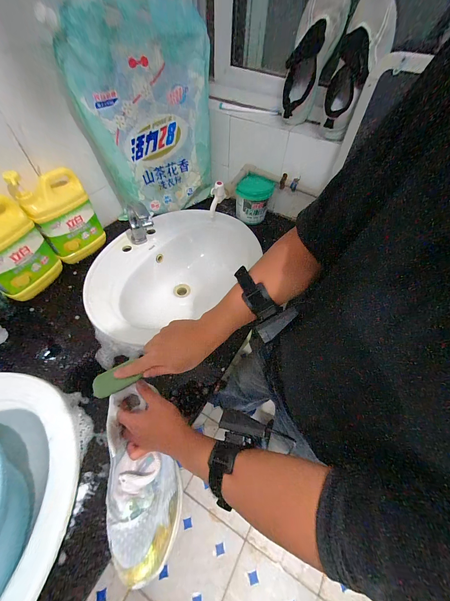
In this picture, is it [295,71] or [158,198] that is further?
[158,198]

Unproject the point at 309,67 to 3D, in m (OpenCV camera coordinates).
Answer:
(0.210, -0.574, 0.594)

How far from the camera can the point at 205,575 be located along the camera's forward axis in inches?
34.52

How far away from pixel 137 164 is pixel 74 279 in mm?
382

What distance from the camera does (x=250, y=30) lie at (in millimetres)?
615

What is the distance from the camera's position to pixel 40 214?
584mm

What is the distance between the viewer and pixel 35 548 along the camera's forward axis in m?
0.372

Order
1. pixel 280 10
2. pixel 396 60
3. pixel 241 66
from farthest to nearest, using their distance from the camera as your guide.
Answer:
pixel 241 66, pixel 280 10, pixel 396 60

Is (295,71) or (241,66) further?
(241,66)

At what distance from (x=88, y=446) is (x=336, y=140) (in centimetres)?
92.6

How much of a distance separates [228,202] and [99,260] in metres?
0.453

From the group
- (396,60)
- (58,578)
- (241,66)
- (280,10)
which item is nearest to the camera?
(58,578)

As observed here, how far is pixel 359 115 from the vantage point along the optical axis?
0.565m

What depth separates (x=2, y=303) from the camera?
59.1cm

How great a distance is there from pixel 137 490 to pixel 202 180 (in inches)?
35.02

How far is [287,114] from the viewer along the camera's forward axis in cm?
67.3

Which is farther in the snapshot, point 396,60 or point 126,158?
point 126,158

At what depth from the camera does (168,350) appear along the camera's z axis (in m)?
0.379

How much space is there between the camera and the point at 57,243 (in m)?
0.642

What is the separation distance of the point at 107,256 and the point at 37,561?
0.625 metres

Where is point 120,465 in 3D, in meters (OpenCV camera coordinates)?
(-0.171, 0.271, 0.400)

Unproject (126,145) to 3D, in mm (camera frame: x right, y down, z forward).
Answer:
(-275, -431, 689)

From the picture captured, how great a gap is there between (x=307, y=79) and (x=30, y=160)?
0.701 m
